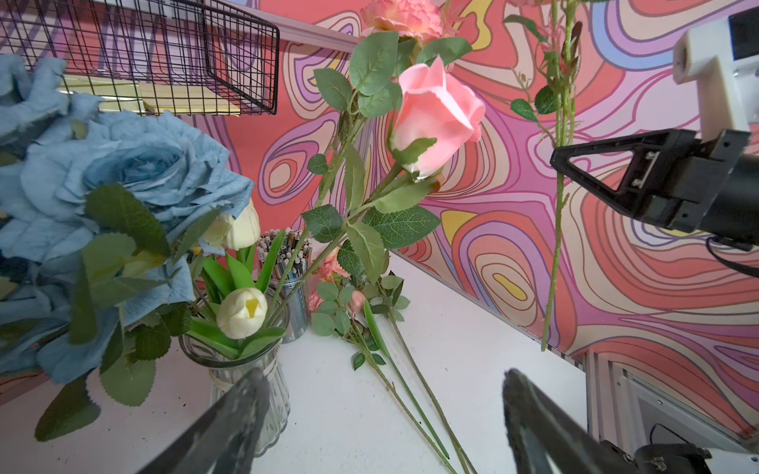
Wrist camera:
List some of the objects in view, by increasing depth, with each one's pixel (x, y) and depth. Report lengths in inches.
- white artificial tulip: [242, 313], 7.0 in
- white artificial tulip: [244, 231], 9.2 in
- clear glass vase: [224, 373], 10.3 in
- pink artificial rose: [356, 305], 22.0 in

